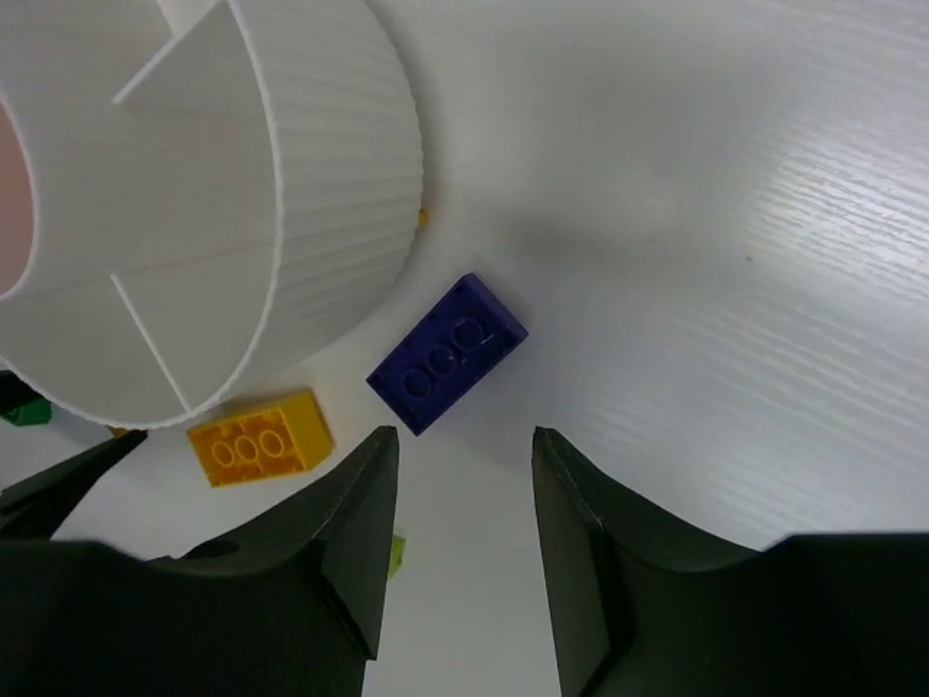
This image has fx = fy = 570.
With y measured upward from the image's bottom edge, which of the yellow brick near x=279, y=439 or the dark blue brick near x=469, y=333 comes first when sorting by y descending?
the dark blue brick
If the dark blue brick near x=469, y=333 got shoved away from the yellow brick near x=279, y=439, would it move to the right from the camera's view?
yes
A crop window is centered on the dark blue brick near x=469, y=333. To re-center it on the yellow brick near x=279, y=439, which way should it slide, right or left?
left
